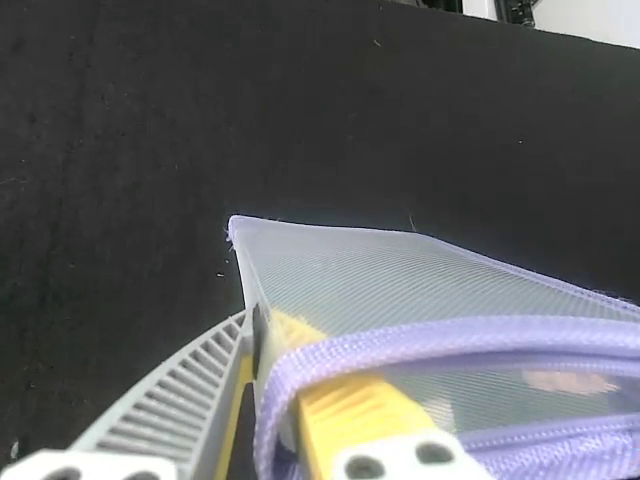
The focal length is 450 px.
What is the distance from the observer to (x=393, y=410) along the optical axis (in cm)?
8.8

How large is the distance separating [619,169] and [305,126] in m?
0.229

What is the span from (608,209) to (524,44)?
0.134 meters

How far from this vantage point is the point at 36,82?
276 mm

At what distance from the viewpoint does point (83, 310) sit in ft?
0.851

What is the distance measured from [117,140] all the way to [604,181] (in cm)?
33.1

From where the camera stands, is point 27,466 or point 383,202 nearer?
point 27,466

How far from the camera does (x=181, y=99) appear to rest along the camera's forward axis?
28.9 cm

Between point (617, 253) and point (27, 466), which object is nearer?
point (27, 466)

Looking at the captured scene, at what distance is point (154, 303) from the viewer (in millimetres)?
266

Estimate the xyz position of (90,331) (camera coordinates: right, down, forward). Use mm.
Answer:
(-123, 55, 258)

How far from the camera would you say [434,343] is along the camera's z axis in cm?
11.0

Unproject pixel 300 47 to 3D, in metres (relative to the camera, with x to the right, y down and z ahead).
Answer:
(-0.005, -0.126, 0.309)

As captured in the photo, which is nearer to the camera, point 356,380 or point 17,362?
point 356,380

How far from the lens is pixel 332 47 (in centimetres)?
31.3

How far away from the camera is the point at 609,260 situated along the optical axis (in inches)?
12.38

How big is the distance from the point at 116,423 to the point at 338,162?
0.774ft

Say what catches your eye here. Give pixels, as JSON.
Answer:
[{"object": "pouch", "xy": [419, 281]}]
